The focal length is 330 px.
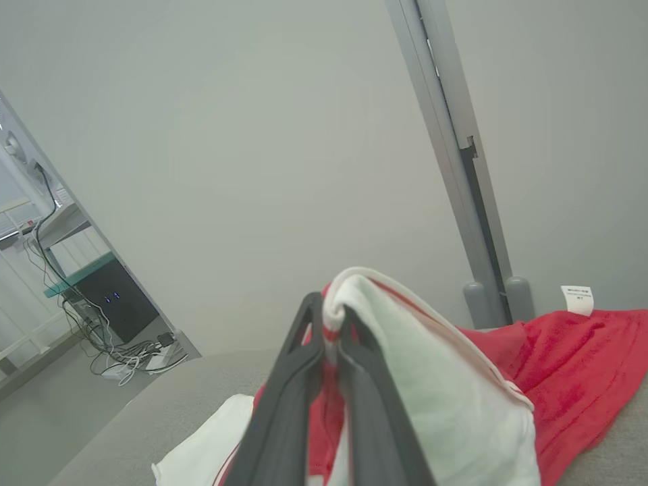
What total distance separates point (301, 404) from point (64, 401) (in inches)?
84.68

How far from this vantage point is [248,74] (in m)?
0.62

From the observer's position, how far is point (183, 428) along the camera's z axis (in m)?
0.39

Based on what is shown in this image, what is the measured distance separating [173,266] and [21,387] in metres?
2.08

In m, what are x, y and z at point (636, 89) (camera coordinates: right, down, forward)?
(0.391, -0.193, 0.415)

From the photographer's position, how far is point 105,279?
1839mm

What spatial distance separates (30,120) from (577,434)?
50.27 inches

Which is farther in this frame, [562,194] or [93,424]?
[93,424]

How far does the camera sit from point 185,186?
31.48 inches

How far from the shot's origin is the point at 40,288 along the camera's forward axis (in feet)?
7.71

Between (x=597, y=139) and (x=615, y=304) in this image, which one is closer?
(x=597, y=139)

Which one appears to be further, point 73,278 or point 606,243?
point 73,278

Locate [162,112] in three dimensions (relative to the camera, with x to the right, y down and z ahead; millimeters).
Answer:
(-346, -278, 729)

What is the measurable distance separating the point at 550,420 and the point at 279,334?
0.77 meters

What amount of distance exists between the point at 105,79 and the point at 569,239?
962mm

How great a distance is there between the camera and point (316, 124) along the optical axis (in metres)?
0.61

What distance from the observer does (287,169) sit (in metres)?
0.67

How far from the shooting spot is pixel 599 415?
0.663 ft

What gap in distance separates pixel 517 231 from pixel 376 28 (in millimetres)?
384

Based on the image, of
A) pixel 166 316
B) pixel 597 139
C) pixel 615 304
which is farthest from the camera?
pixel 166 316

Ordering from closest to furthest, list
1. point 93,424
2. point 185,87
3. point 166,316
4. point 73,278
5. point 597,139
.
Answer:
point 597,139, point 185,87, point 166,316, point 93,424, point 73,278

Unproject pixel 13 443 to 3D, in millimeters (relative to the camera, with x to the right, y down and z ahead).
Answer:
(-1463, 941, 1434)

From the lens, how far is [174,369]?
605 mm
